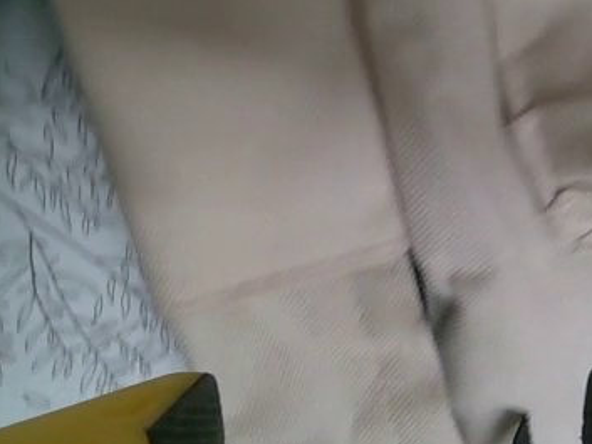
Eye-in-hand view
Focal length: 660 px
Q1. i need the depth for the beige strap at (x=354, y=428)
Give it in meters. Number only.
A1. 0.154

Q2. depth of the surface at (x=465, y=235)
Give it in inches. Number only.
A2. 5.7

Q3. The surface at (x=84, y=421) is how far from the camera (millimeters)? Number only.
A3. 82

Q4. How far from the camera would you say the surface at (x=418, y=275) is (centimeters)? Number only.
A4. 14.8

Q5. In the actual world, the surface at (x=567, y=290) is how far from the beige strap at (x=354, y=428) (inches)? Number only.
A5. 2.5

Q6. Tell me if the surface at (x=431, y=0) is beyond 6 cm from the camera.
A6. yes

